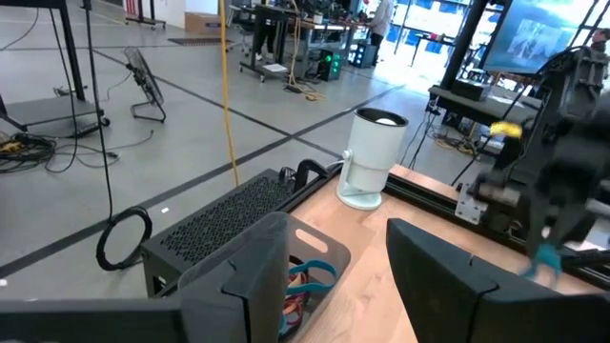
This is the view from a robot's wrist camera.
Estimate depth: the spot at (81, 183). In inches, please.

Estimated at 72.8 in.

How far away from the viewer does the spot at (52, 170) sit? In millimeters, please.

1906 mm from the camera.

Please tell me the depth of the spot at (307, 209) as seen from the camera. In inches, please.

Somewhere near 24.6 in.

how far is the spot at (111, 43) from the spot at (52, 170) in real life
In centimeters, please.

I'd say 362.2 cm.

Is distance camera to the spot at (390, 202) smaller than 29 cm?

No

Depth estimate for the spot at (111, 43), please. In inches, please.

The depth is 181.9 in.

